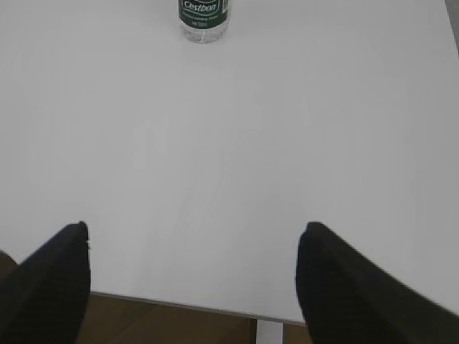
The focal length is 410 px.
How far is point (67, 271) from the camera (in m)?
0.10
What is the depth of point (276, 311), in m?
0.33
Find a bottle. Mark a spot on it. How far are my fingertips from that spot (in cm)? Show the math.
Where the fingertips would meet: at (190, 237), depth: about 12.1 cm
Bottle: at (202, 4), depth: about 43.5 cm
Forward = object depth - fingertip depth = 43.5 - 12.1 = 31.4 cm
Right of the fingertips: about 1.0 cm
Down from the fingertips: about -18.1 cm
Straight-line distance = sqrt(forward^2 + right^2 + down^2) = sqrt(31.4^2 + 1.0^2 + (-18.1)^2) = 36.3 cm
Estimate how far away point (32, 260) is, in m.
0.09
